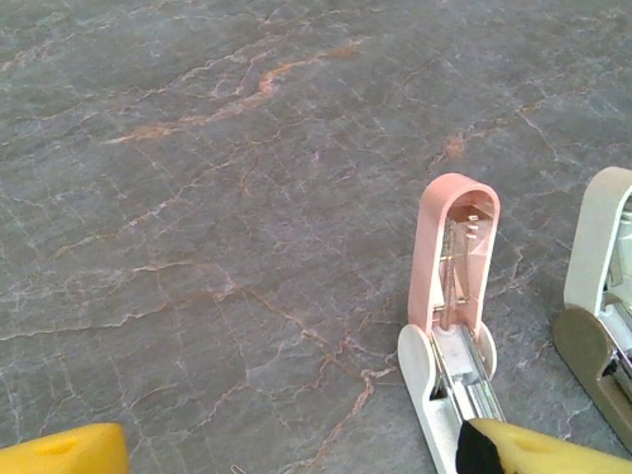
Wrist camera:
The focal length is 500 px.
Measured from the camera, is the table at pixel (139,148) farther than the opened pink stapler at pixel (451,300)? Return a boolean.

true

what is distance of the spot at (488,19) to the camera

38.5 cm

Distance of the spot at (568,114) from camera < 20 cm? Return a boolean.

false

